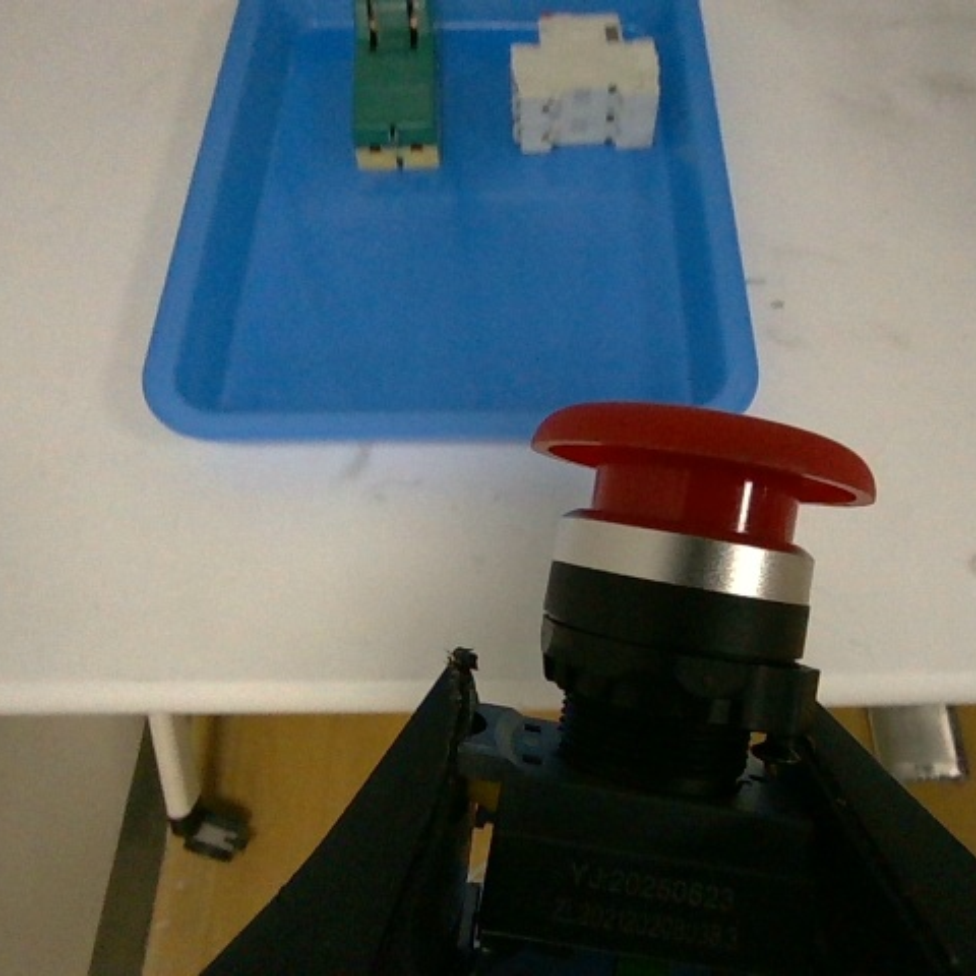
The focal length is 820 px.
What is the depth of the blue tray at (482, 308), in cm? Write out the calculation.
True size ≈ 25.1 cm
Edge pixels: (184, 220), (735, 220)
Size in pixels = 735 − 184 = 551 px
Depth = focal length × true size / size in pixels = 820 × 25.1 / 551 = 37.4 cm
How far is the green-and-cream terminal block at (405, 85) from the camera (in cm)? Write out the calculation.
True size ≈ 4.3 cm
Edge pixels: (352, 85), (438, 85)
Size in pixels = 438 − 352 = 86 px
Depth = focal length × true size / size in pixels = 820 × 4.3 / 86 = 41.0 cm
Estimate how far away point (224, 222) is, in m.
0.375
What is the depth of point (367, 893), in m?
0.064
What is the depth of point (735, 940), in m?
0.072
